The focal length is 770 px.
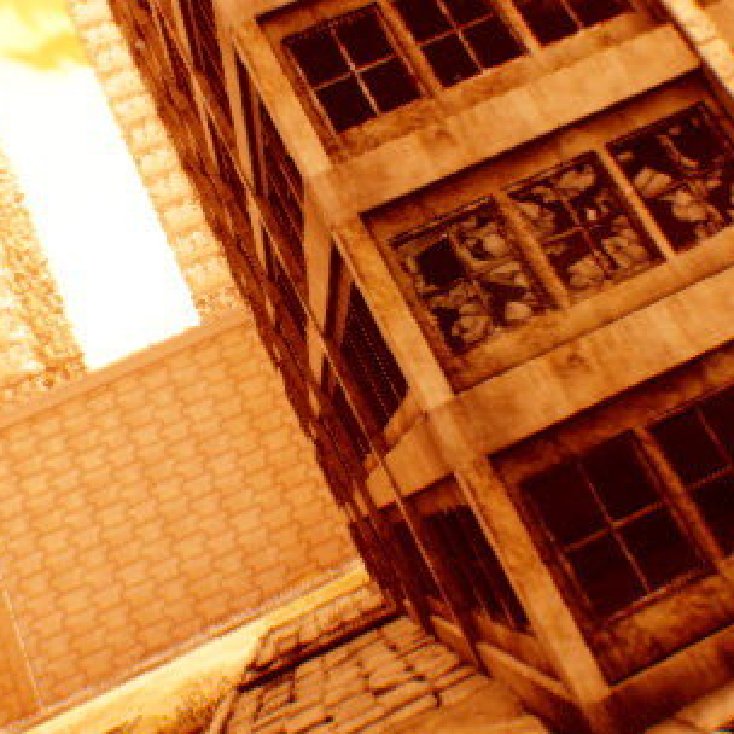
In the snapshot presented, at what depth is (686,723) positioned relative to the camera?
752cm

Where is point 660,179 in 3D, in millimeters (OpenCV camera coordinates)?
(5635, -3719, 15510)

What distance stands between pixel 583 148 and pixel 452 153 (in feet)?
5.18

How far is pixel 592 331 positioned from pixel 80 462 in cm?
4873

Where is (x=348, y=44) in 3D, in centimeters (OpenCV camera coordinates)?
(-30, -493, 1137)

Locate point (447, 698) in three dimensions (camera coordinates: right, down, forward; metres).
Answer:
(1.07, 4.65, 11.73)

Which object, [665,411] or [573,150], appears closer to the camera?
[665,411]

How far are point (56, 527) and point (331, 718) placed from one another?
138ft

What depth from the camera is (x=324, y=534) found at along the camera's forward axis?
52004 mm

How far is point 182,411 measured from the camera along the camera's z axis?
174ft

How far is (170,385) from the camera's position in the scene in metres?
53.3

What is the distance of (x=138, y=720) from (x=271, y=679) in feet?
39.7

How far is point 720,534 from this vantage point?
482 inches

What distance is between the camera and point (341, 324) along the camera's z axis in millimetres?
12093

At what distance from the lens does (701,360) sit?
8873 millimetres

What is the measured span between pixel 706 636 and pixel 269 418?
4620cm

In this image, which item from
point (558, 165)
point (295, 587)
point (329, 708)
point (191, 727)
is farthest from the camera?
point (295, 587)

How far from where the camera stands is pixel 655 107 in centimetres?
954

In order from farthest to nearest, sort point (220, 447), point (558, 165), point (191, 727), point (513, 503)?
point (220, 447)
point (191, 727)
point (558, 165)
point (513, 503)

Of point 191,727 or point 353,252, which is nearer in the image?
point 353,252

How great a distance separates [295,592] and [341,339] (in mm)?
32993

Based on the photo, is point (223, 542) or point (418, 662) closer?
point (418, 662)

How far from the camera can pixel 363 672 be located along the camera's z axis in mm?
16714
